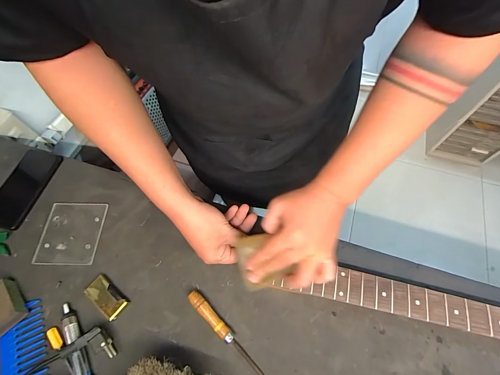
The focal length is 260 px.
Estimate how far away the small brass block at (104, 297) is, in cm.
41.2
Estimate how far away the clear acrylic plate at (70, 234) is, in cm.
46.8
